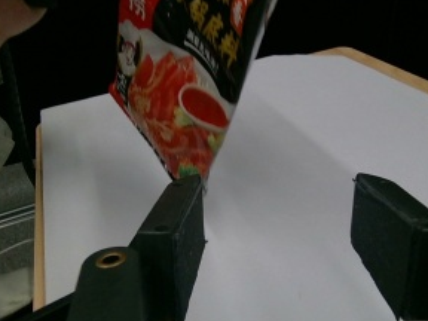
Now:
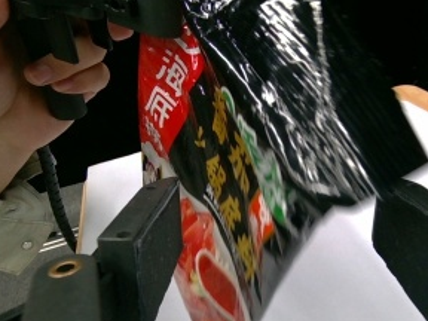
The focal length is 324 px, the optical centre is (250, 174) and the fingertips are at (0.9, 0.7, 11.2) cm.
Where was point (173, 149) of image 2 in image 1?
[154, 13]
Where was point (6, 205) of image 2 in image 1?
out of view
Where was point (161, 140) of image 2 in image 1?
[144, 8]
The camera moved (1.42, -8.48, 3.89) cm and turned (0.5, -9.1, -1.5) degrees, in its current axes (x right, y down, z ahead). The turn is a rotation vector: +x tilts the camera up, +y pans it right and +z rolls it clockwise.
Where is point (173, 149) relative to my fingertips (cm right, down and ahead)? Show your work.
Match in image 1: (154, 13)
Lens distortion: small
Corrected for the turn = (154, 13) rotated by (-0.5, 9.1, 1.5) degrees = (212, 20)
Parallax in y = 20 - 149 = -129 px
Pixels from centre = 20 - 174 = -154 px
Depth = (focal length * move down - pixels from centre * move ahead) / parallax = (324 * (-8.48) - (-154) * 3.89) / (-129) = (-2747.52 - (-599.06)) / (-129) = -2148.46 / (-129) = 16.7 cm
Right of the camera = (x - centre x) * depth / focal length = (173 - 250) * 16.7 / 324 = -4.0 cm
Down from the camera = (y - centre y) * depth / focal length = (149 - 174) * 16.7 / 324 = -1.3 cm
From the fingertips = (right, down, depth) - fingertips = (-4.0, -1.3, 16.7) - (0.9, 0.7, 11.2) = (-4.9, -2.0, 5.5) cm
Between the fingers? no
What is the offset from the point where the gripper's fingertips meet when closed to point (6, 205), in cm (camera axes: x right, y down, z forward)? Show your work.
Match in image 1: out of view, so can't triangulate
Depth by eye ~ 26.1 cm
Right of the camera ~ -19.9 cm
Down from the camera ~ 2.5 cm
From the fingertips = (right, down, depth) - fingertips = (-19.9, 2.5, 26.1) - (0.9, 0.7, 11.2) = (-20.8, 1.8, 14.9) cm
Between the fingers? no
